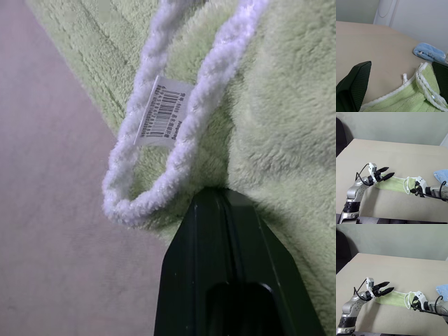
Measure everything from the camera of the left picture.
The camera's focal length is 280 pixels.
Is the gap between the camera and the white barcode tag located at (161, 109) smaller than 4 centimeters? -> No.
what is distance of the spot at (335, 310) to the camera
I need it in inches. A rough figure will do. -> 3 inches, roughly.
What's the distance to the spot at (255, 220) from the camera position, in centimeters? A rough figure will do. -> 7 centimeters, roughly.
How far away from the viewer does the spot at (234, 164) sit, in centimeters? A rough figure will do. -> 8 centimeters from the camera.
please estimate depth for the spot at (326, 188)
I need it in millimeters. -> About 75 millimeters.
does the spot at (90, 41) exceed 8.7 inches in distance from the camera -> No.
